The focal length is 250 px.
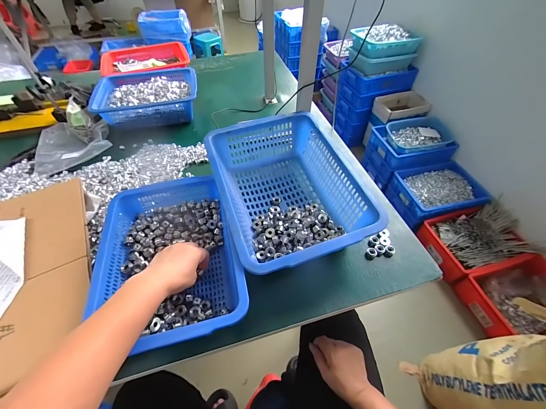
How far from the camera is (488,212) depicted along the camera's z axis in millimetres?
1383

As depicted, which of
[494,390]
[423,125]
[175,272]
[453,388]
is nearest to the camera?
[175,272]

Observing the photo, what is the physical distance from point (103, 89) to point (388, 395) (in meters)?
1.632

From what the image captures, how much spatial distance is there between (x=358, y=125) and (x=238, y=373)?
5.661ft

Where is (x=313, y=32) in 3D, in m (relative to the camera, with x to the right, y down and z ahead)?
(0.081, -0.345, 0.490)

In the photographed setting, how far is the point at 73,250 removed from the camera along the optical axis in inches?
19.23

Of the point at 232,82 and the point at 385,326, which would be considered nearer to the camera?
the point at 232,82

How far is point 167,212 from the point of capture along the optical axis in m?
0.511

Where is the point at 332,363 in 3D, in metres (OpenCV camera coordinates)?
(0.114, 0.304, 0.469)

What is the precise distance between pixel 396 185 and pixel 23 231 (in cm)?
161.5

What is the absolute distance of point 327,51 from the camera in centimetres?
194.7

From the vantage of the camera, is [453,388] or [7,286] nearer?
[7,286]

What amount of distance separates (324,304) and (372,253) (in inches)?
5.73

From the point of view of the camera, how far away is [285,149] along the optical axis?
64.7 cm

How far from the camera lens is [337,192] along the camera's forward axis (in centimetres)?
53.5

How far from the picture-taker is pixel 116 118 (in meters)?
0.750

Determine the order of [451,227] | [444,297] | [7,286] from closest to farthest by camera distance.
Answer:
[7,286] < [444,297] < [451,227]

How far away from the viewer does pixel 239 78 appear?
1048mm

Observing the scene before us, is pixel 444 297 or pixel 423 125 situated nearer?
pixel 444 297

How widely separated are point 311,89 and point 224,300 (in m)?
0.497

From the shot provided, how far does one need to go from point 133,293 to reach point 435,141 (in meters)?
1.789

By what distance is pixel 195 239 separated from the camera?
0.508 meters

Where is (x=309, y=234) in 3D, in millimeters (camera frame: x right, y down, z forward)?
(72, 61, 492)
